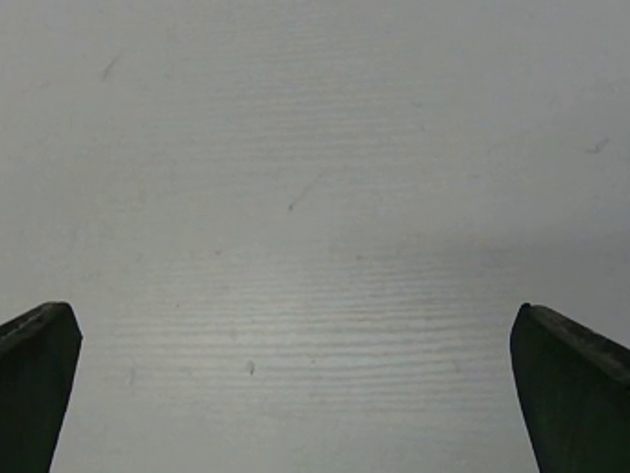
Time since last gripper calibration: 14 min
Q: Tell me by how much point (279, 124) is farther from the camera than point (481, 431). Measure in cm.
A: Approximately 5.1 cm.
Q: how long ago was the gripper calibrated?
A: 14 minutes ago
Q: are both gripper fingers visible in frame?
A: Yes, both are.
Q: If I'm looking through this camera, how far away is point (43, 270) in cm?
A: Approximately 32.1 cm.
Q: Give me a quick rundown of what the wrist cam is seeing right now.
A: The view is filled by a pale grey-white surface with faint horizontal grain and a few small marks and scuffs. Two dark gripper fingers poke in at the lower left and lower right. There's nothing between them to pick up.
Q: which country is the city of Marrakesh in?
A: Morocco
